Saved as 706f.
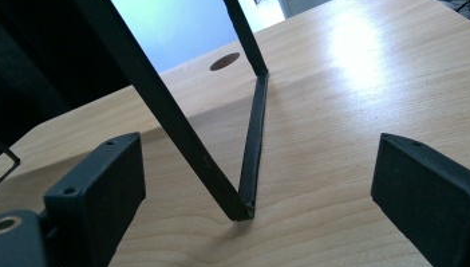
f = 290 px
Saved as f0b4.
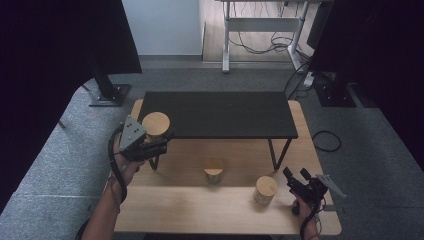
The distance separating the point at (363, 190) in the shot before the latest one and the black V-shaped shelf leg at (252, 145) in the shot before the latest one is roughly 92 mm.
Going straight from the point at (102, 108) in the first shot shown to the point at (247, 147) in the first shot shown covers 412 mm.
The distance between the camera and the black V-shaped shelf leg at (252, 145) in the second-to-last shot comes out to 225 mm.
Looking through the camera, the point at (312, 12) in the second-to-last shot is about 433 mm away.
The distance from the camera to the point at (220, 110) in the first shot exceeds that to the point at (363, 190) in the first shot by 154 mm.
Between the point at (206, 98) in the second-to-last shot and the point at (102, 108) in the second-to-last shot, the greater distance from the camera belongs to the point at (102, 108) in the second-to-last shot.
